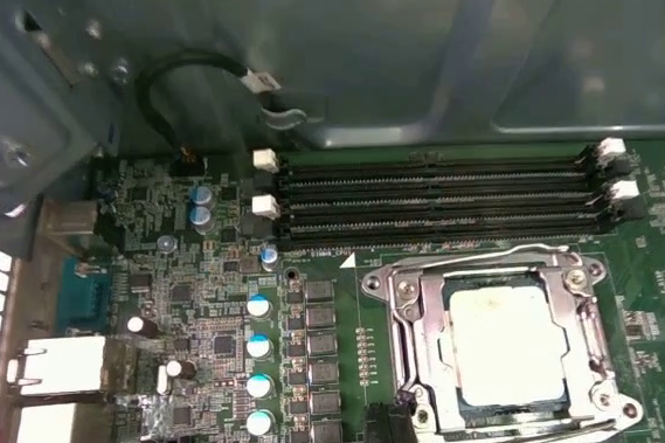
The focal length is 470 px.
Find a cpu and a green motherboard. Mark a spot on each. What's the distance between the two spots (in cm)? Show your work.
Cpu: pixel (501, 348), depth ≈ 17.6 cm
Green motherboard: pixel (220, 306), depth ≈ 18.2 cm
Gap in the image plane ≈ 11.0 cm
Depth gap = 18.2 − 17.6 = 0.6 cm
Total distance = √(gap in the image plane² + depth gap²) = √(11.0² + 0.6²) = 11.0 cm
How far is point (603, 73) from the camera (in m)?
0.177
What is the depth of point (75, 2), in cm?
12.6
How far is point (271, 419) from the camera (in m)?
0.165
